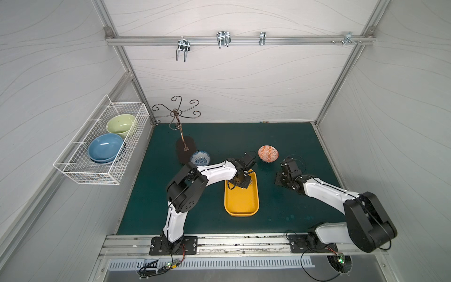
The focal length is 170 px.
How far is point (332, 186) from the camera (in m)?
0.564
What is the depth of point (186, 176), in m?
0.527
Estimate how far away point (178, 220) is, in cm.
57.2
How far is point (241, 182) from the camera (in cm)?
80.9
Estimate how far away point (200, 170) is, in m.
0.543
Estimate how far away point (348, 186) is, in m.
0.984
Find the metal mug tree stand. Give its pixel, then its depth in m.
(176, 113), 0.839 m
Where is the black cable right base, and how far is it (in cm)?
(304, 249), 74.0 cm
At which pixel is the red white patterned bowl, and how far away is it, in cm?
(268, 153), 105.8 cm
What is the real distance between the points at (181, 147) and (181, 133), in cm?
15.5
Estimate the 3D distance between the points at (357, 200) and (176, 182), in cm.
52.4
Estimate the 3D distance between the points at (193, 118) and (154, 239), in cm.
55.5
